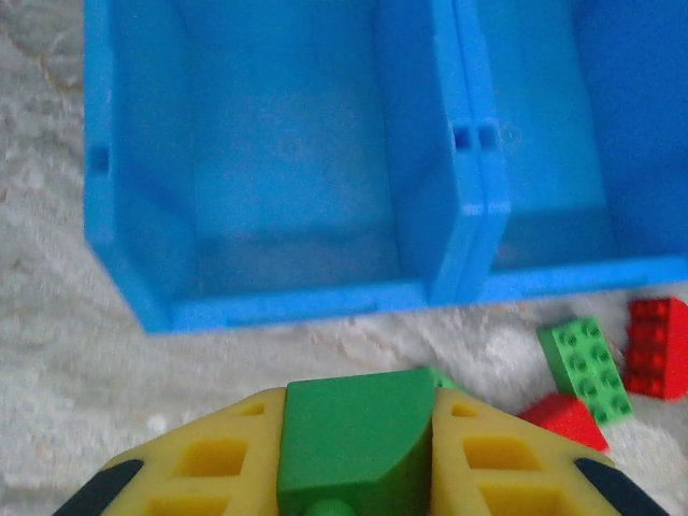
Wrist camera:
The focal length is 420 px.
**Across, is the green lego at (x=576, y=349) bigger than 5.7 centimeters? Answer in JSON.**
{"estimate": false}

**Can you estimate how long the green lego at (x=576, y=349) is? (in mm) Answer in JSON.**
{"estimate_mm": 62}

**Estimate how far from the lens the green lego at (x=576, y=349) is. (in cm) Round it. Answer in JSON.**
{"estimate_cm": 26}

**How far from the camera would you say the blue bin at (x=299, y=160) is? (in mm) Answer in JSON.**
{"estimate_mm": 276}

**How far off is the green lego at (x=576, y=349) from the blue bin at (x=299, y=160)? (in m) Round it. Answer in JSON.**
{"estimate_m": 0.21}

